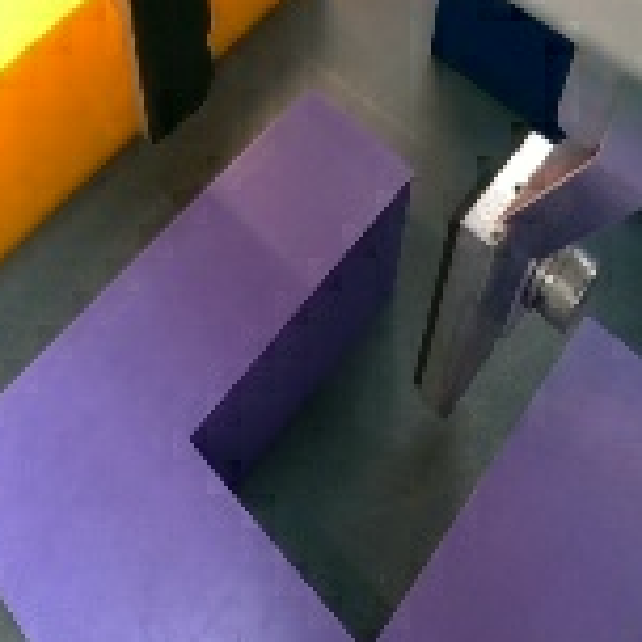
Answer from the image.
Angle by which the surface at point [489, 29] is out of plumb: 0°
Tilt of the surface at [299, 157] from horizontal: 0°
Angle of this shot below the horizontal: 54°
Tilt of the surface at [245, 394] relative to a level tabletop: 87°
